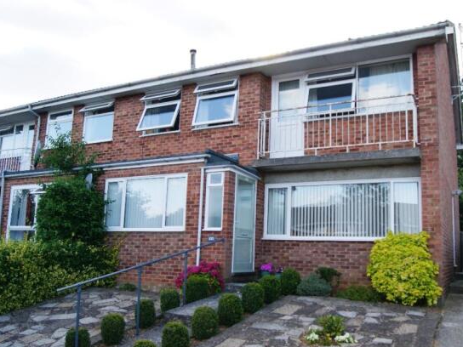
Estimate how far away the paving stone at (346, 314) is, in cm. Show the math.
Edge pixels: (337, 313), (357, 314)
Actual size ≈ 32.2 cm
Size in the image = √((357 − 337)² + (314 − 313)²) = 20 px
Focal length ≈ 420 px
Depth = focal length × actual size / size in the image = 420 × 32.2 / 20 = 676.2 cm
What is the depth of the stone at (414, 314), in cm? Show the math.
Edge pixels: (405, 312), (425, 315)
Actual size ≈ 33.4 cm
Size in the image = √((425 − 405)² + (315 − 312)²) = 20 px
Depth = focal length × actual size / size in the image = 420 × 33.4 / 20 = 701.4 cm
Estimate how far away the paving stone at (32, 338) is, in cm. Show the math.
Edge pixels: (20, 341), (43, 335)
Actual size ≈ 31.4 cm
Size in the image = √((43 − 20)² + (341 − 335)²) = 24 px
Depth = focal length × actual size / size in the image = 420 × 31.4 / 24 = 549.5 cm
